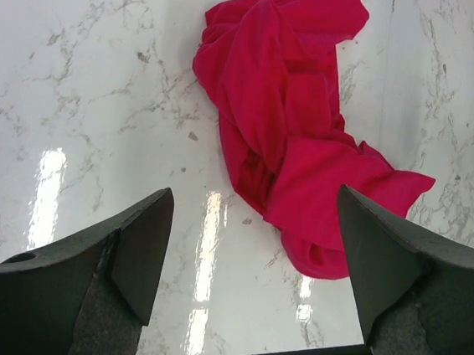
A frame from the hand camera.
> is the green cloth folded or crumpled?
the cloth is crumpled, but it's pinkish-red, not green.
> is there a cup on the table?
no, there's no cup
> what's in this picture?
a crumpled pinkish-red piece of fabric lies on a pale marbled surface, with two dark gripper fingers at the bottom of the view.
> What's the approach distance from the fingertips to the red t-shirt at x=278, y=120?
13.2 cm.
